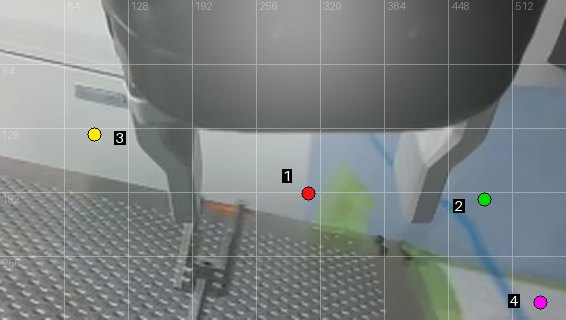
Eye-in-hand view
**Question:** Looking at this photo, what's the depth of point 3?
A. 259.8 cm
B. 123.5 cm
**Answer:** B. 123.5 cm

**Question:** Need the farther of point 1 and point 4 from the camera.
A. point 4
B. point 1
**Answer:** B. point 1

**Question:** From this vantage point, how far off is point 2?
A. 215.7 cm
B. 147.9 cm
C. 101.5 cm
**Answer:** C. 101.5 cm

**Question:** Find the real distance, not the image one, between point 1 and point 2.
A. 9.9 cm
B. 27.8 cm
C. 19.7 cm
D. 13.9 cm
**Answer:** B. 27.8 cm

